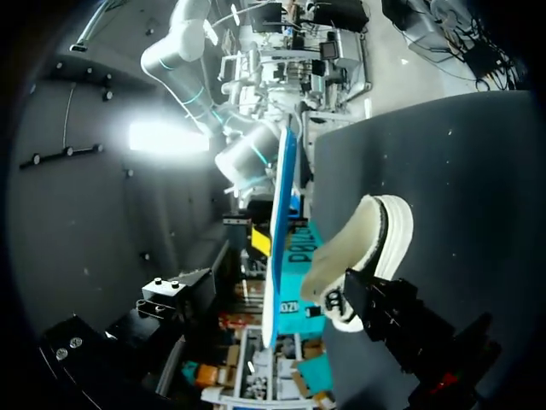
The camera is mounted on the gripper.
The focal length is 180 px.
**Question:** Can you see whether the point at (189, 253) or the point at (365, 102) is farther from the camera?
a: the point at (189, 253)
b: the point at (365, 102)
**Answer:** a: the point at (189, 253)

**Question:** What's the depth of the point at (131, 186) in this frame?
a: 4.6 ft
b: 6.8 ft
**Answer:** b: 6.8 ft

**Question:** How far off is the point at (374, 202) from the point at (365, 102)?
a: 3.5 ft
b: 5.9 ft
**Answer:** b: 5.9 ft

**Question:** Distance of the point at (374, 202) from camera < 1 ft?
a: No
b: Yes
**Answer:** b: Yes

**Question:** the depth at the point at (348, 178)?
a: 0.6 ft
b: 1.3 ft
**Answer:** b: 1.3 ft

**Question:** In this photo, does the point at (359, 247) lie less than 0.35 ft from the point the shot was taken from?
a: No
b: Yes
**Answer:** a: No

